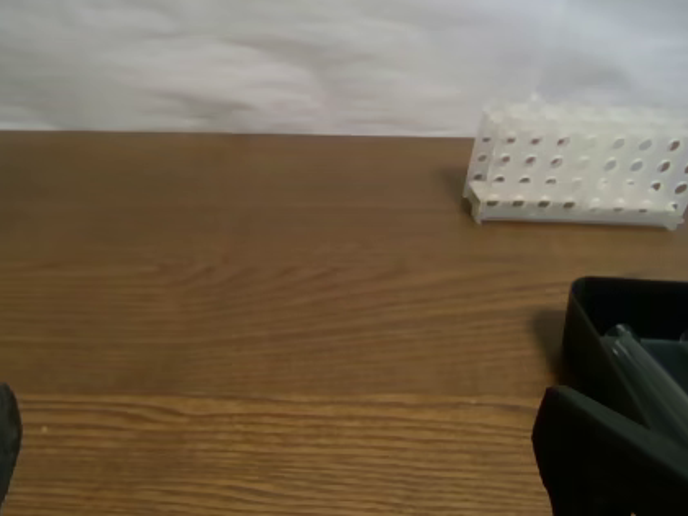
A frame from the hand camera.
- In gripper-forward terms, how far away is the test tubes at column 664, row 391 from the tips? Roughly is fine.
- Roughly 17 centimetres.
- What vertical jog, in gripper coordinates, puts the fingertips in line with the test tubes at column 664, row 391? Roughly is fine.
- 15 centimetres down.
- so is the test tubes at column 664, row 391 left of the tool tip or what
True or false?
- false
